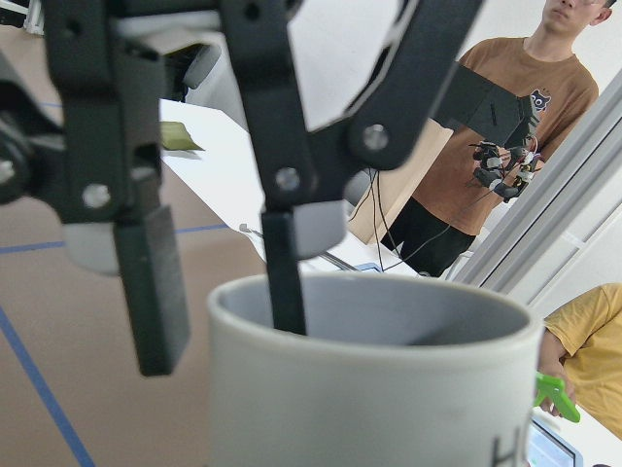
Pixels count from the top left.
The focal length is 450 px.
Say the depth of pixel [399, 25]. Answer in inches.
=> Approximately 3.9 in.
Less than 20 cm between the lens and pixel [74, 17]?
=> Yes.
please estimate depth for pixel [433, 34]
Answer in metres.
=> Approximately 0.095 m.
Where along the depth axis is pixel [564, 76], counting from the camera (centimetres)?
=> Approximately 147.3 cm.
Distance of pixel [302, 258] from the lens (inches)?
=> Approximately 4.5 in.
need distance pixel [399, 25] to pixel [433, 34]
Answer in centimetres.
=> Approximately 0.8 cm.
